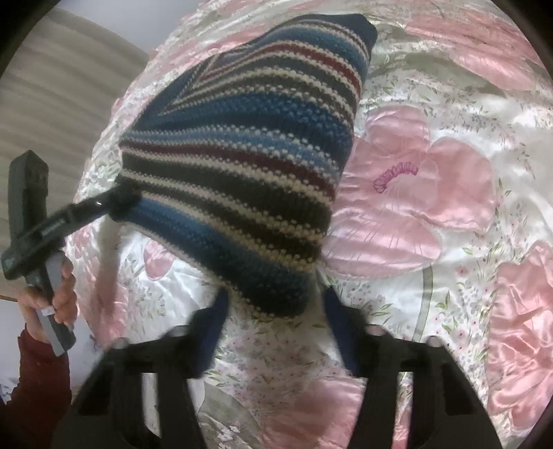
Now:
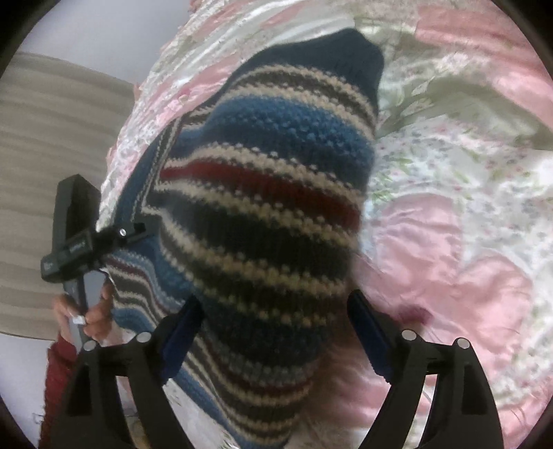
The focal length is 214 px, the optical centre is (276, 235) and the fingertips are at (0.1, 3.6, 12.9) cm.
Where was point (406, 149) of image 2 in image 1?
[389, 82]
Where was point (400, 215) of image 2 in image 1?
[385, 114]
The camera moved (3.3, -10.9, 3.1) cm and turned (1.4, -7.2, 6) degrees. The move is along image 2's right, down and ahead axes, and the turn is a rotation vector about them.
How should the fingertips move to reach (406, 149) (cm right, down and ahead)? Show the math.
Same point in image 1: (389, 82)
Lens distortion: too large to triangulate
Estimated depth ~ 11.4 cm
Right of the camera ~ 8.7 cm
Down from the camera ~ -5.7 cm
From the fingertips = (right, down, depth) - fingertips = (8.7, -5.7, 11.4) - (0.1, 3.6, 12.9) = (8.6, -9.3, -1.5) cm
Is that point where the fingertips would close? no
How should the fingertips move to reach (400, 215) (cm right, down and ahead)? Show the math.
Same point in image 1: (385, 114)
Lens distortion: too large to triangulate
Estimated depth ~ 11.6 cm
Right of the camera ~ 7.7 cm
Down from the camera ~ -1.2 cm
From the fingertips = (right, down, depth) - fingertips = (7.7, -1.2, 11.6) - (0.1, 3.6, 12.9) = (7.6, -4.8, -1.3) cm
Is that point where the fingertips would close? no
